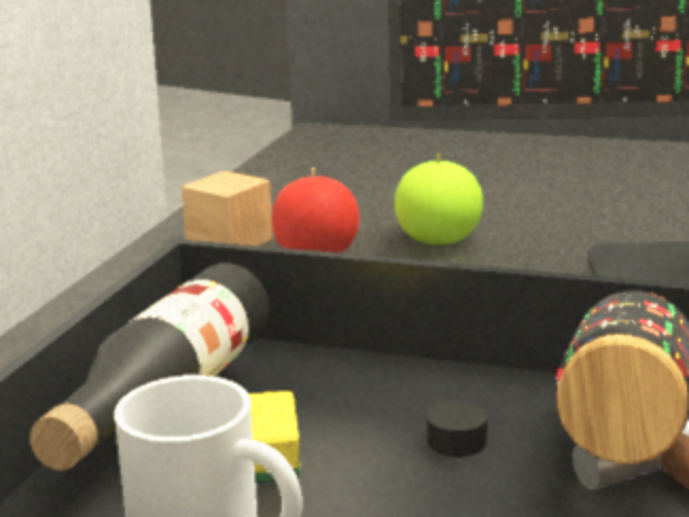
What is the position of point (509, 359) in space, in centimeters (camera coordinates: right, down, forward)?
(11.7, 7.1, 83.4)

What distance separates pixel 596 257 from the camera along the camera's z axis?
3.317 feet

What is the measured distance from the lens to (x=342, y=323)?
0.87 meters

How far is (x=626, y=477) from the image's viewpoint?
2.254 feet

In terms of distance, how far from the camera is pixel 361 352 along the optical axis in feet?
2.84

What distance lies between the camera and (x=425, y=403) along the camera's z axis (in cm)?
79.1

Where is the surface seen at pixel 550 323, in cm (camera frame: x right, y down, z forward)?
(14.2, 4.4, 81.5)

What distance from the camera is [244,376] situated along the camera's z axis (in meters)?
0.84

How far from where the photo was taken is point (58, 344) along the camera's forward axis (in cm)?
73.7

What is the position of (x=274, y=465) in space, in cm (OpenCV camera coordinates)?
(-3.5, 10.4, 59.6)

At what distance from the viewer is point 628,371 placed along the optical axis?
0.63 m

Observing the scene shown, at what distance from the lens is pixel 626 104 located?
91.0 centimetres
